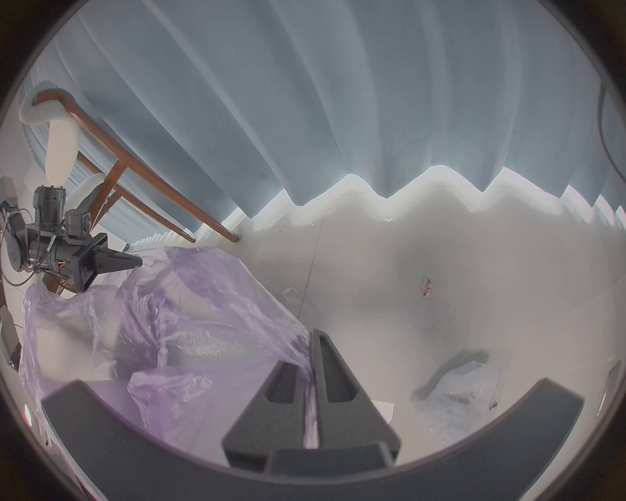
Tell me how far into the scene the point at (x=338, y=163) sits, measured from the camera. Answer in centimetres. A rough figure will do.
37
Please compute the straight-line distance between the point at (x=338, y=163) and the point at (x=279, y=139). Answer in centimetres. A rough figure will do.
15
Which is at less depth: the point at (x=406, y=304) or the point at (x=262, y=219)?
point at (x=406, y=304)
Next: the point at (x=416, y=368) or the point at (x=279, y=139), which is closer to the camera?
point at (x=416, y=368)
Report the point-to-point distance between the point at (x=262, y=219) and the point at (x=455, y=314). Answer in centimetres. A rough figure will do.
55
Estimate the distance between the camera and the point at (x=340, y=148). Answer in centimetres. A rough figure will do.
34
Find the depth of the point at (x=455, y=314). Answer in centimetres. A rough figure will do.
20
